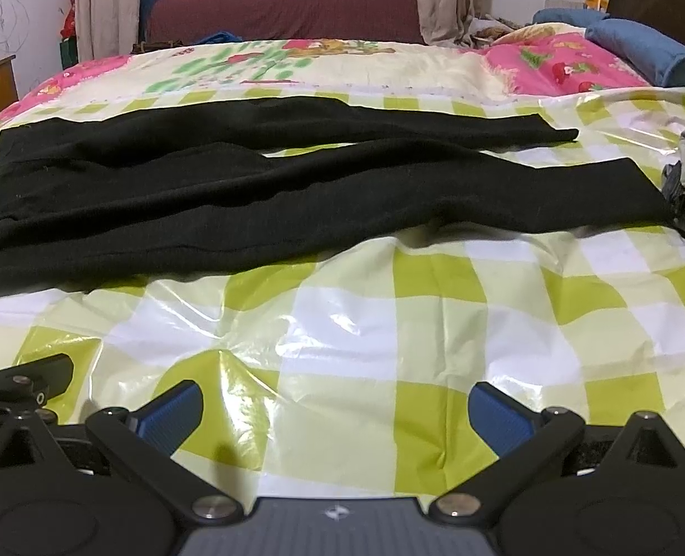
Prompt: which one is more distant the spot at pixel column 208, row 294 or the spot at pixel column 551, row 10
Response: the spot at pixel column 551, row 10

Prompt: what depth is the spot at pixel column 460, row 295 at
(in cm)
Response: about 23.5 cm

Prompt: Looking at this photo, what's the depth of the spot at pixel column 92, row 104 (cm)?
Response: about 61.6 cm

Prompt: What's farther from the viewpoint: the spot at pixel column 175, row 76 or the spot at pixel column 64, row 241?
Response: the spot at pixel column 175, row 76

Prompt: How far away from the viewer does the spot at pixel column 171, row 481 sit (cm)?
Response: about 5.9 cm

